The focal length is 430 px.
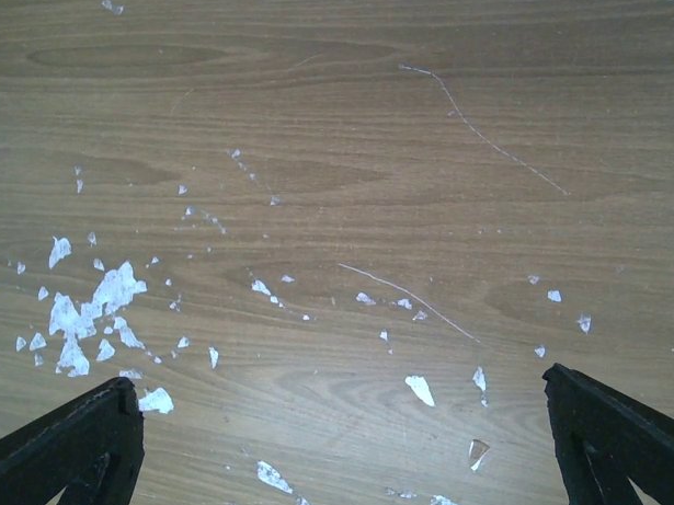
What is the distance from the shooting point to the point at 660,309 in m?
0.215

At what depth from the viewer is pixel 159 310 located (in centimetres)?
29.4

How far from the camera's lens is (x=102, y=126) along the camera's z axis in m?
0.296

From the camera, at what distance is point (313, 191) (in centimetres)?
26.0

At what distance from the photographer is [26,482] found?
0.216 ft

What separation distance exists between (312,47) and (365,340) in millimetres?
177

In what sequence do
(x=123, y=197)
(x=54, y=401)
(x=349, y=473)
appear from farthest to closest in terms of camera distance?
(x=54, y=401), (x=123, y=197), (x=349, y=473)

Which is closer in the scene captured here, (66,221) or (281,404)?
(281,404)

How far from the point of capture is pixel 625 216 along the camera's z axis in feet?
0.710

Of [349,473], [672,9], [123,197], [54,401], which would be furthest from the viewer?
[54,401]

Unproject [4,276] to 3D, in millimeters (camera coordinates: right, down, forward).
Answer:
(-255, 19, 329)

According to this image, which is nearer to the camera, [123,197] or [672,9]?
[672,9]

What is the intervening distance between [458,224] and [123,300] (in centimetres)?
23.2

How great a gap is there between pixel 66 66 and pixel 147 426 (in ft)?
0.856

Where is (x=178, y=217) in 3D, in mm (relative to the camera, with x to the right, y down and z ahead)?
(-105, -23, 285)

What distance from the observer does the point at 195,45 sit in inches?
10.78

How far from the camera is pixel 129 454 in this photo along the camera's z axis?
0.092m

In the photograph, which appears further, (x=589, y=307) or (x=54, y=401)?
(x=54, y=401)

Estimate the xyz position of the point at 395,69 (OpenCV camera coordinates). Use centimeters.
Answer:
(3.3, -10.4, 24.2)

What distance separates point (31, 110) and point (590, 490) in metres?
0.386

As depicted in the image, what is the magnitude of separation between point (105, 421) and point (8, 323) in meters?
0.324

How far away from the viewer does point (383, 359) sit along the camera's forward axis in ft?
0.838

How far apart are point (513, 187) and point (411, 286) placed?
0.078 metres
